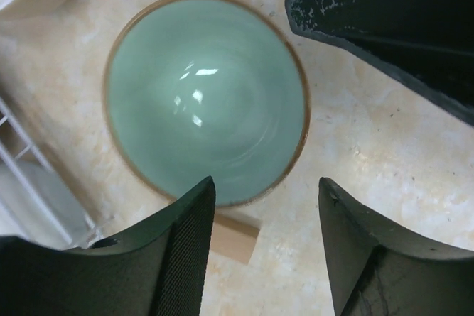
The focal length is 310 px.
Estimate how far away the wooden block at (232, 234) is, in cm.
24.1
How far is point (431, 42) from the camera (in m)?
0.068
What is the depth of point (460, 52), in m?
0.062
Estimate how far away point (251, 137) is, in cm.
21.1
